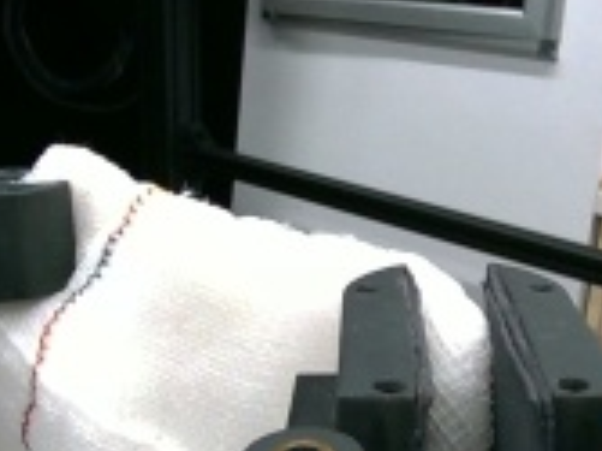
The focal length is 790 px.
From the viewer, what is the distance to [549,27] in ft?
4.031

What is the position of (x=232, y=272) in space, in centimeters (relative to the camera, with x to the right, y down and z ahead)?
(-1.3, 0.9, 15.3)

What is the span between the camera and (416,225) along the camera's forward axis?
113.7 cm

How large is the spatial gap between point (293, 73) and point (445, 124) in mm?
373

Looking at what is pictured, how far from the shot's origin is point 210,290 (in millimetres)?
153

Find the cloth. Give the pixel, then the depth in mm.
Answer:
(160,373), 156 mm

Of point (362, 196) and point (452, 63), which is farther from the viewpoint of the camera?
point (452, 63)

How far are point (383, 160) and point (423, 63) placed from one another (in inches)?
8.03

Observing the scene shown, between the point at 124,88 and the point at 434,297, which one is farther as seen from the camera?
the point at 124,88

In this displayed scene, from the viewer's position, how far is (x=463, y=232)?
1.081 meters

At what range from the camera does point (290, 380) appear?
133 millimetres

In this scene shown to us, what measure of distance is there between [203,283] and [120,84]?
1436 mm

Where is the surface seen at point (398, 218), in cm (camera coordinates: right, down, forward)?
(14.7, -1.0, 116.0)

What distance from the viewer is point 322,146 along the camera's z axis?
1620 mm

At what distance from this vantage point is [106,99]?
4.961 feet

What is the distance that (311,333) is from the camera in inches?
5.08

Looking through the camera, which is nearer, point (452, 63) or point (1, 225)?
point (1, 225)

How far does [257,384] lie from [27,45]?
1.367 metres
